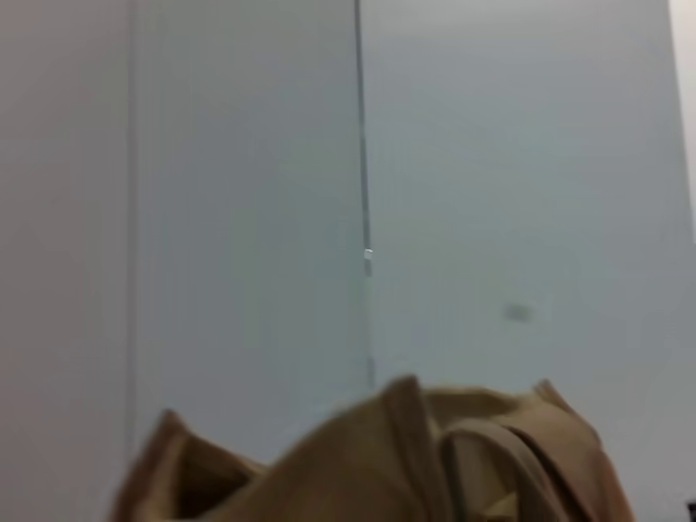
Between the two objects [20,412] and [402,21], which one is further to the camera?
[402,21]

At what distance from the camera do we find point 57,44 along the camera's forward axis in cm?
55.2

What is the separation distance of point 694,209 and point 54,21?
0.70 metres

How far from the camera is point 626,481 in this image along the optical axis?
30.48 inches

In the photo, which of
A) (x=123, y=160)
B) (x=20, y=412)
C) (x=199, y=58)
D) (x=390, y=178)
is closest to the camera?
(x=20, y=412)

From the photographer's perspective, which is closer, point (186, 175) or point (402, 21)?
point (186, 175)

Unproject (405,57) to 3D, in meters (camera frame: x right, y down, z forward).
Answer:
(0.093, -0.299, 0.959)

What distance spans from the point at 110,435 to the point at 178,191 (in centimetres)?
23.5

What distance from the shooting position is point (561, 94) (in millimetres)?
852

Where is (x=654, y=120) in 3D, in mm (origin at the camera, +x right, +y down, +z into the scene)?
(375, -172, 800)

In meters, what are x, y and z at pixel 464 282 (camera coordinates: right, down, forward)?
(0.166, 0.024, 0.885)

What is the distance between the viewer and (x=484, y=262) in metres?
0.88

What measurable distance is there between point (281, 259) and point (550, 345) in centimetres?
35.2

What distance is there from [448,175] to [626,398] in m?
0.36

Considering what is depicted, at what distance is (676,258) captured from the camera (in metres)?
0.78

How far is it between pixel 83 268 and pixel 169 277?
91 millimetres

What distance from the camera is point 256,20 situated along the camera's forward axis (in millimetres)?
779

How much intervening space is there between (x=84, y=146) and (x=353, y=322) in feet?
1.49

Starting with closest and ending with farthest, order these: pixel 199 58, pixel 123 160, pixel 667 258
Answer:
pixel 123 160 < pixel 199 58 < pixel 667 258

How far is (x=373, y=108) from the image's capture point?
3.186 feet

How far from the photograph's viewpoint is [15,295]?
50.6cm

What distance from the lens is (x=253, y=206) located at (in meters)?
0.75

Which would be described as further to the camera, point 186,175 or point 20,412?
point 186,175
